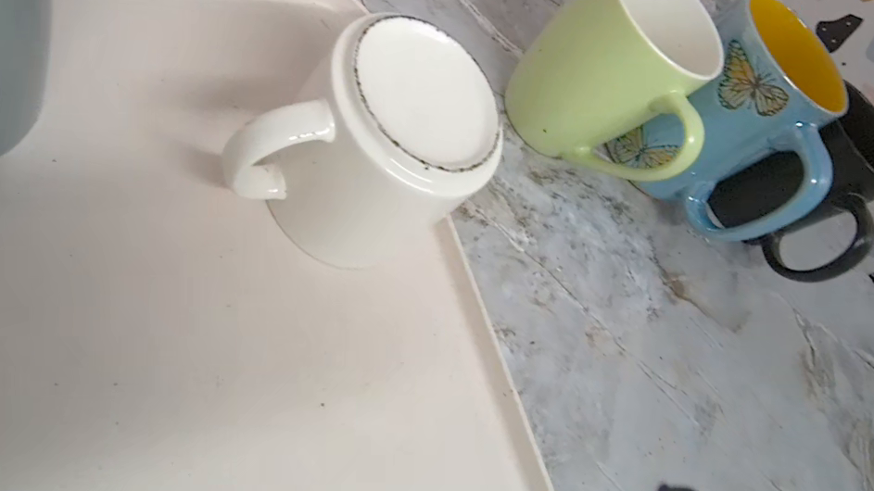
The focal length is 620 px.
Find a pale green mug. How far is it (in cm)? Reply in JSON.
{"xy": [625, 52], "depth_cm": 31.9}
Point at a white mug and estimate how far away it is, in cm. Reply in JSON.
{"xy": [365, 160], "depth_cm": 23.1}
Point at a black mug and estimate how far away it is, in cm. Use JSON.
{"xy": [866, 153], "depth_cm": 42.6}
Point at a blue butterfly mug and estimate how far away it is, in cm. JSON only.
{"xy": [773, 98], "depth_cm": 34.9}
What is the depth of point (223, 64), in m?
0.310
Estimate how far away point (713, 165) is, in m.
0.389
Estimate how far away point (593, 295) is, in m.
0.365
